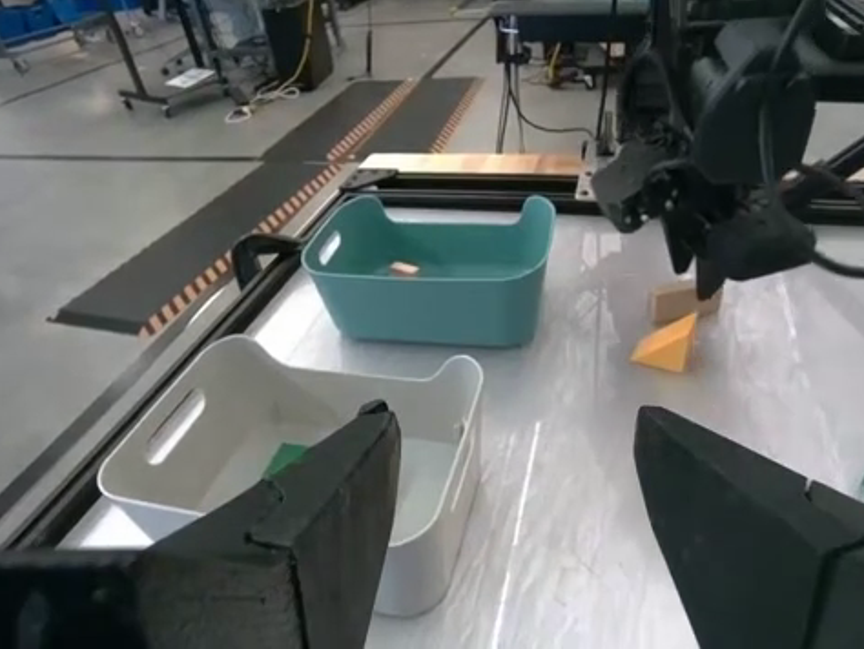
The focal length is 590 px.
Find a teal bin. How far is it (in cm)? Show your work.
Location: (467, 303)
Edges: (307, 271), (544, 271)
Size in pixels = 544 − 307 = 237 px
Physical size ≈ 19.5 cm
Distance = focal length × physical size ÷ size in pixels = 590 × 19.5 ÷ 237 = 48.5 cm
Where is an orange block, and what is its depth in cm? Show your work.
Location: (662, 350)
Edges: (650, 334), (692, 345)
Size in pixels = √((692 − 650)² + (345 − 334)²) = 43 px
Physical size ≈ 3.5 cm
Distance = focal length × physical size ÷ size in pixels = 590 × 3.5 ÷ 43 = 48.0 cm
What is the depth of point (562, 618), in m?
0.338
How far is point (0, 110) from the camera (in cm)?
494.3
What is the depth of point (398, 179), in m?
0.811
